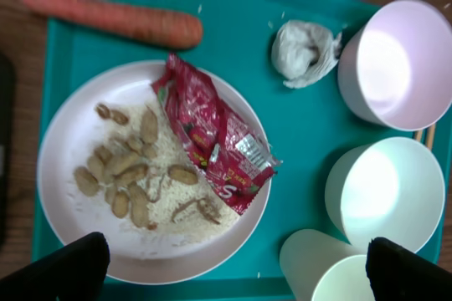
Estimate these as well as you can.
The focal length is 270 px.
<question>Looking at this image, which object is closer to the gripper's fingertips: the white bowl @ (400,58) or the plate @ (141,266)?</question>
<answer>the plate</answer>
<question>What's the sideways direction that gets the gripper in line with the orange carrot?</question>
<answer>left</answer>
<question>Does a forward move of 9 cm leave the gripper's fingertips short of the orange carrot? True or false?</question>
<answer>true</answer>
<question>The orange carrot stays where it is. Does the plate @ (141,266) need to move up or down in the image to get there?</question>
<answer>up</answer>
